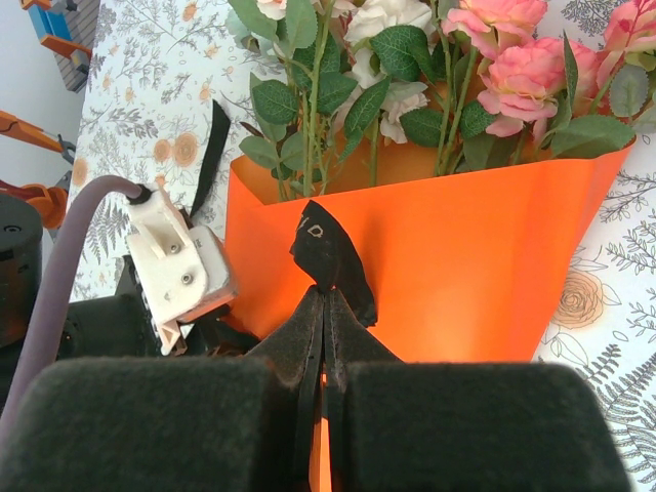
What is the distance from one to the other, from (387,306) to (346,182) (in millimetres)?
112

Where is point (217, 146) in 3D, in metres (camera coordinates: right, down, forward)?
(-0.122, -0.107, 0.436)

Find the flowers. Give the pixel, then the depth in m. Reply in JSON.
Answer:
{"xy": [518, 72], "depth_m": 0.238}

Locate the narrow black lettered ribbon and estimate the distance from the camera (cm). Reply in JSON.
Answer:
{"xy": [326, 254], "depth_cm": 14.1}

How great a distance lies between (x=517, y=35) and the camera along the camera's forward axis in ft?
0.820

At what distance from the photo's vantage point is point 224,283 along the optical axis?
0.675ft

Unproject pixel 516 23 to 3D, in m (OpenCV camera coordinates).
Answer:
(0.115, -0.137, 0.247)

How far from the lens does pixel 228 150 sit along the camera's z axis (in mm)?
430

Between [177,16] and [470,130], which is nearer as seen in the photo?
[470,130]

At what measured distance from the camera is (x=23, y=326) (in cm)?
19.9

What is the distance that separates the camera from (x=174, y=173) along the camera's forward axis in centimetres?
47.0

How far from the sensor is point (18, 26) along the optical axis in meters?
0.541

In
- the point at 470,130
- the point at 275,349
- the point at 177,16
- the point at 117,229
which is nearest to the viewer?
the point at 275,349

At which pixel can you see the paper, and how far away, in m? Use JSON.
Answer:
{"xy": [461, 256], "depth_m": 0.236}

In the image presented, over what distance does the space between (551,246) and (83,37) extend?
70.4 cm

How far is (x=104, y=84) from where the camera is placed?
1.794 ft

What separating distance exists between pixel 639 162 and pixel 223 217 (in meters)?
0.358

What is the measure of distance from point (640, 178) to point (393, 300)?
0.579 feet

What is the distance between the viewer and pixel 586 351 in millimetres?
267

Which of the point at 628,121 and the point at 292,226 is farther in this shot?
the point at 292,226
